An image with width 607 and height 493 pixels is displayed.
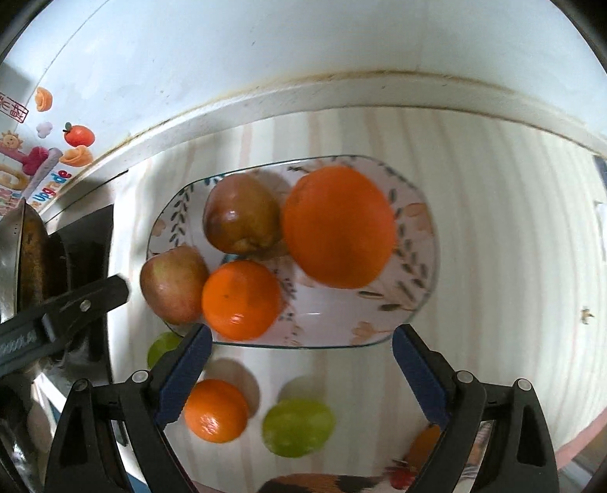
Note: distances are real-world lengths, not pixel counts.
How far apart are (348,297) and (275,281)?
0.062m

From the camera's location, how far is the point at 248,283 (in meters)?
0.163

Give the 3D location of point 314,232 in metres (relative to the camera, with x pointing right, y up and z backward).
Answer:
(0.007, 0.008, -0.141)

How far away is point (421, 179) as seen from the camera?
207mm

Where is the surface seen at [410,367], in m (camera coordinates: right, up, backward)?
(0.045, -0.050, -0.083)

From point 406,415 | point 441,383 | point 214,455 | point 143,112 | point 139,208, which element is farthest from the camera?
point 139,208

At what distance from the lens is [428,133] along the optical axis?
0.215 m

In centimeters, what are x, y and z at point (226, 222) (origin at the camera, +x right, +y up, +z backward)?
(-5.6, 1.8, -16.9)

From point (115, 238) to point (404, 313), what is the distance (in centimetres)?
37.6

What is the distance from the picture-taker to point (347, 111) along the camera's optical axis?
0.782 feet

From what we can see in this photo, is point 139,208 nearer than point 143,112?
No

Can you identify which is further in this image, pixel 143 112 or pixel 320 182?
pixel 143 112

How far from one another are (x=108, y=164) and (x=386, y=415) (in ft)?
1.629

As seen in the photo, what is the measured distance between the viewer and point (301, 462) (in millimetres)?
169

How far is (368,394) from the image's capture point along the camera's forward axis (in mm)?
177

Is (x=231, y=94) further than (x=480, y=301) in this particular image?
Yes

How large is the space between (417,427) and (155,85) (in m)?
0.439

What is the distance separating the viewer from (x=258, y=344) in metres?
0.178

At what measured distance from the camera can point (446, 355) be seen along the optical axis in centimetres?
17.0

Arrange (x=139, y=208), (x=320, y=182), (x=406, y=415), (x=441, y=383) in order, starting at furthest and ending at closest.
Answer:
(x=139, y=208) > (x=406, y=415) > (x=320, y=182) > (x=441, y=383)

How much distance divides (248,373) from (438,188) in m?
0.255

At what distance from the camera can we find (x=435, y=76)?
18.3cm

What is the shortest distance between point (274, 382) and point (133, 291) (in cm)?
21.1
